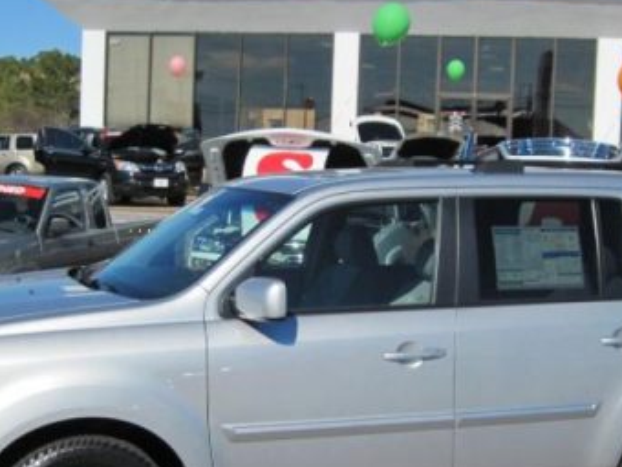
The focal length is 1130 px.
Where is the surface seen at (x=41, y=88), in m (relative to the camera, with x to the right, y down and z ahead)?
(-15.72, -8.39, 67.27)

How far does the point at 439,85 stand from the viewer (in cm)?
2927

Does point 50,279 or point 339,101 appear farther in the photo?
point 339,101

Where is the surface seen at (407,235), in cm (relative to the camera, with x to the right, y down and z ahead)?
(41, 1, 483)

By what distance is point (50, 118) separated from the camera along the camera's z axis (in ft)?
173

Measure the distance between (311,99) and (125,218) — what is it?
1013 centimetres

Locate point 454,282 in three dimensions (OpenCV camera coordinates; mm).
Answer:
(608, 209, 4771)

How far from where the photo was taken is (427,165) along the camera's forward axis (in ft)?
18.8

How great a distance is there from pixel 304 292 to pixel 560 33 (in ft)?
83.2

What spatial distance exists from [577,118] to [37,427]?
26.1 m

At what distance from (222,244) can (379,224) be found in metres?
0.68

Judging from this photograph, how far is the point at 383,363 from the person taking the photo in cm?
459

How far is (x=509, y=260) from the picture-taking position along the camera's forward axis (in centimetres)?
490

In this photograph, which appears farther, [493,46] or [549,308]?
[493,46]

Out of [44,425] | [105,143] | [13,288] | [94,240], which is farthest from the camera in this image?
[105,143]

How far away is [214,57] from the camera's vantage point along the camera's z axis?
101 feet

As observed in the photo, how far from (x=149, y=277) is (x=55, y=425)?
0.86m

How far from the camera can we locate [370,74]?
29628 millimetres

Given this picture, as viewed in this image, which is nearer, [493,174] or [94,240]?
[493,174]

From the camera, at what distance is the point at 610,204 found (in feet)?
16.9

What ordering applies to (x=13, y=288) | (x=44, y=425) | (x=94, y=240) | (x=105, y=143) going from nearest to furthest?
1. (x=44, y=425)
2. (x=13, y=288)
3. (x=94, y=240)
4. (x=105, y=143)

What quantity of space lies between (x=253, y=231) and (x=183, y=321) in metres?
0.50

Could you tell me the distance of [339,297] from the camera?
4.67 metres
